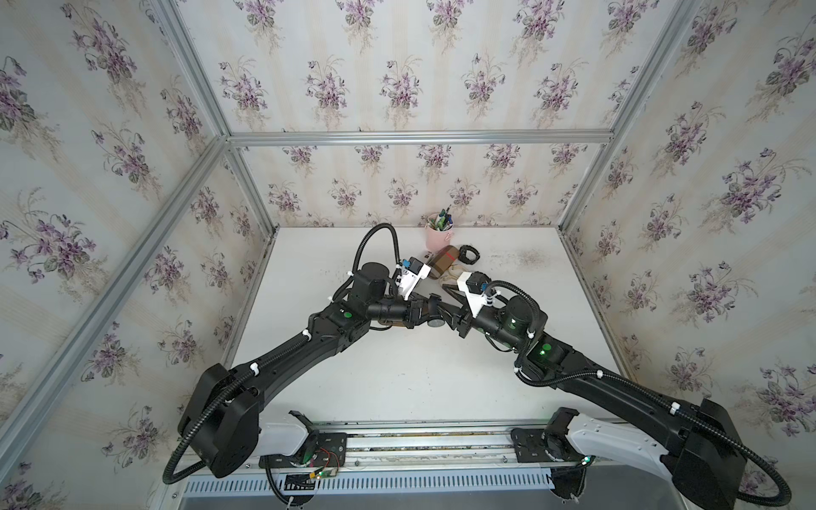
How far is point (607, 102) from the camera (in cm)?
90.6
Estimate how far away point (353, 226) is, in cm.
124.3
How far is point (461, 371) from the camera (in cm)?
86.7
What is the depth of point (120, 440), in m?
0.61
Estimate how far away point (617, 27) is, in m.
0.78
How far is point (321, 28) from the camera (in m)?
0.78
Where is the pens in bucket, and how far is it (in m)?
(443, 221), 1.072 m
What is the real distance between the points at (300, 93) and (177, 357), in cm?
76.8
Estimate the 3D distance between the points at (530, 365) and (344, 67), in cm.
85.8
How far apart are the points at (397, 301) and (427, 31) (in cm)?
68.1
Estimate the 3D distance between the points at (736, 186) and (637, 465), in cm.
58.8
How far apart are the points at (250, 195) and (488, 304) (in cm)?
91.1
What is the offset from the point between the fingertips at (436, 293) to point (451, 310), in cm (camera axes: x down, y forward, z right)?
2.7, -6.4, 2.6
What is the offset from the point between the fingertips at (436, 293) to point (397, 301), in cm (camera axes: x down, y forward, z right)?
1.4, -3.3, -8.5
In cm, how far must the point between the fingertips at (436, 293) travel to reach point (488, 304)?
13.1
